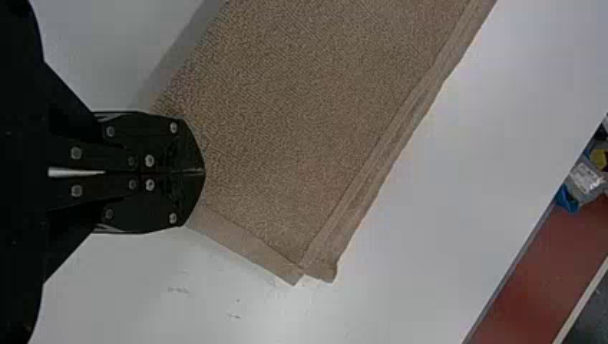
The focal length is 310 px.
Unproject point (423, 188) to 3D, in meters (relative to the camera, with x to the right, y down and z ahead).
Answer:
(0.106, 0.016, 0.285)

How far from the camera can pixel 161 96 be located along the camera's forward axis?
182 mm

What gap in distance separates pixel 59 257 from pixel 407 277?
0.275 m

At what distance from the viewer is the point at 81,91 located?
0.173 m

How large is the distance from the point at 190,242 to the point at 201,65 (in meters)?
0.118

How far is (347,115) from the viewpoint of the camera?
23.6cm

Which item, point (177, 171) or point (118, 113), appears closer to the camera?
point (118, 113)

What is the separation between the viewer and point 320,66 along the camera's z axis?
22.1 cm

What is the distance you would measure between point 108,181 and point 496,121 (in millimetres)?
325

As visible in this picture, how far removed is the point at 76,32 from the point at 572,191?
2.122m

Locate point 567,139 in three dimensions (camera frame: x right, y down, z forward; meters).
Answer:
(0.295, -0.035, 0.352)

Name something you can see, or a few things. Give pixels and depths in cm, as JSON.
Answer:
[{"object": "towel", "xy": [309, 129], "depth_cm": 22.7}]

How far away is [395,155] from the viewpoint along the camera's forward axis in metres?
0.251

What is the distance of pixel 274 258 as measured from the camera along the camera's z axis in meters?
0.235

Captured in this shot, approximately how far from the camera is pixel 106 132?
13.4 cm

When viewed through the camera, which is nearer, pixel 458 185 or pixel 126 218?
pixel 126 218

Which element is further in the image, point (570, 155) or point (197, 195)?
point (570, 155)

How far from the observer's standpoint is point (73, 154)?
0.114 m
